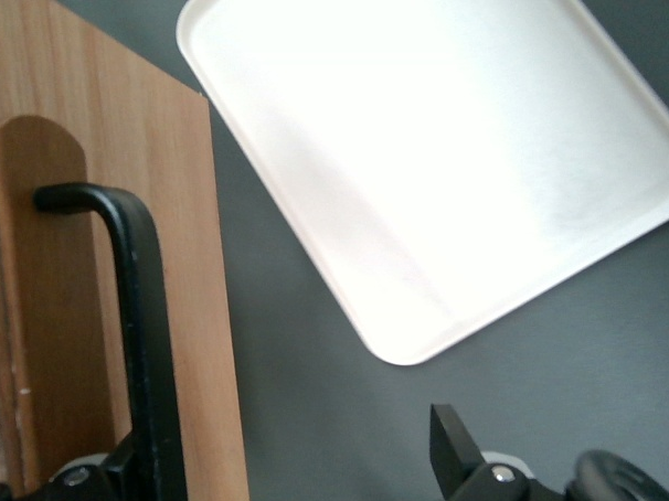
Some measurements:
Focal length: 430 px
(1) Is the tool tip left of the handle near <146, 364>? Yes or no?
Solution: No
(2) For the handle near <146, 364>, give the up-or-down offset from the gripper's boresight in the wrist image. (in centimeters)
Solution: up: 3.1
